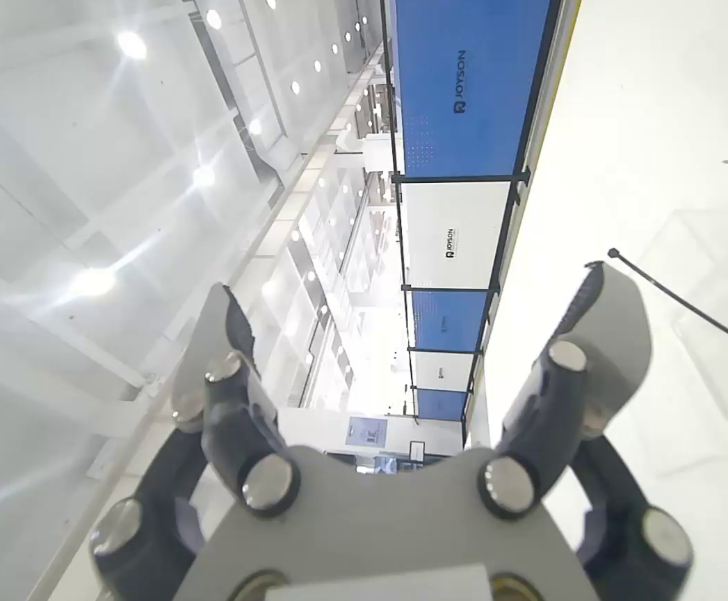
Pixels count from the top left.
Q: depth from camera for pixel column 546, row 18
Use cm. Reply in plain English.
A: From the viewpoint of this photo, pixel column 546, row 18 is 153.8 cm away.
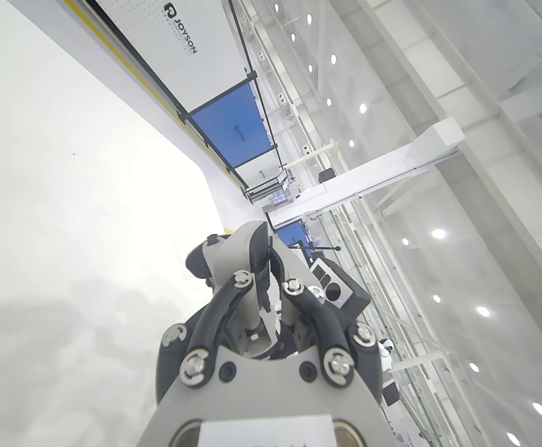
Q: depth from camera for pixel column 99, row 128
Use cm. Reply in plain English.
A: From the viewpoint of this photo, pixel column 99, row 128 is 32.4 cm away.
